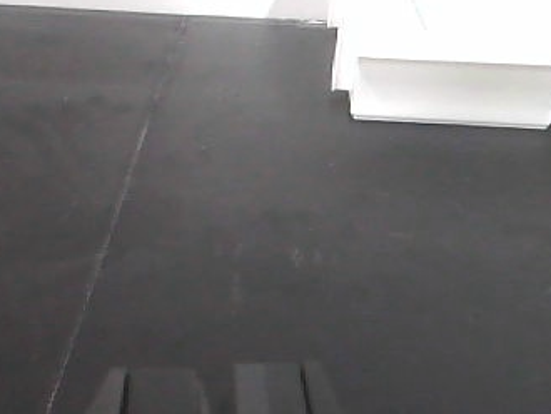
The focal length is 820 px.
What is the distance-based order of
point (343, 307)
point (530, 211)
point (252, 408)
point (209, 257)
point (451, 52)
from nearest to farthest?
point (252, 408) → point (343, 307) → point (209, 257) → point (530, 211) → point (451, 52)

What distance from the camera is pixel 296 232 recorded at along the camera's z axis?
436 mm

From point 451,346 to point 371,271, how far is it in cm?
6.0

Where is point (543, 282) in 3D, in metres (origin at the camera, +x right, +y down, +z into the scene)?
(0.130, 0.037, 0.416)

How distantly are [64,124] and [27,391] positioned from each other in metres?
0.246

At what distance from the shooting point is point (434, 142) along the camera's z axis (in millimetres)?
536

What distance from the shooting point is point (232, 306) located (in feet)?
1.241

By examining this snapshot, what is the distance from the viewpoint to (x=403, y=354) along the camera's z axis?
1.183 feet

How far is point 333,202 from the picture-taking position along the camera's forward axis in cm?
46.4

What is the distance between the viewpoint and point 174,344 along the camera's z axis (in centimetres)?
35.3

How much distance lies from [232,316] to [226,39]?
0.358 metres

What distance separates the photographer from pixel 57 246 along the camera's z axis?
1.342ft

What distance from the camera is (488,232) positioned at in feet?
1.476

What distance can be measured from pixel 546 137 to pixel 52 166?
0.313 m

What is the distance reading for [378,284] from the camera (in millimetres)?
403

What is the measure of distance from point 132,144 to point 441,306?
0.722ft

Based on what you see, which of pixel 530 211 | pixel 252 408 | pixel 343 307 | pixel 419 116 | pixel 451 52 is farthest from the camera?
pixel 419 116

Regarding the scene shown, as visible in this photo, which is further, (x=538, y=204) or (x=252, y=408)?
(x=538, y=204)

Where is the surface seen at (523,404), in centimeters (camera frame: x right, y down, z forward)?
(9.9, 8.0, 34.2)

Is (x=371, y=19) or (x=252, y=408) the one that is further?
(x=371, y=19)

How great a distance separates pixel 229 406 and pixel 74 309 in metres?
0.282

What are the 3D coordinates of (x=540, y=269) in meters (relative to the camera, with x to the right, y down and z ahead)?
(0.131, 0.031, 0.424)

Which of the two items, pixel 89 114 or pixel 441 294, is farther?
pixel 89 114
